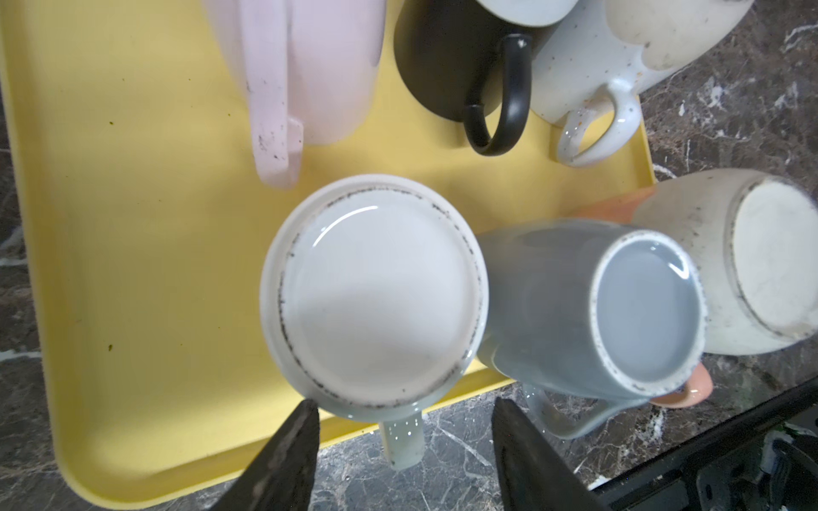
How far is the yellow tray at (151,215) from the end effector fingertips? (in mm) 162mm, roughly.
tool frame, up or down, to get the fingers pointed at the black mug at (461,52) Move up.
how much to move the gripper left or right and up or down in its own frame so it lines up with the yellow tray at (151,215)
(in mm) Shift 133mm to the left and 38mm up.
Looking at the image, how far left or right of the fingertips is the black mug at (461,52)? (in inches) About 1.2in to the right.
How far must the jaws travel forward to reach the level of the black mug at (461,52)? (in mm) 116mm along the approach axis.
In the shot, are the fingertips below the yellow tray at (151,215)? Yes.
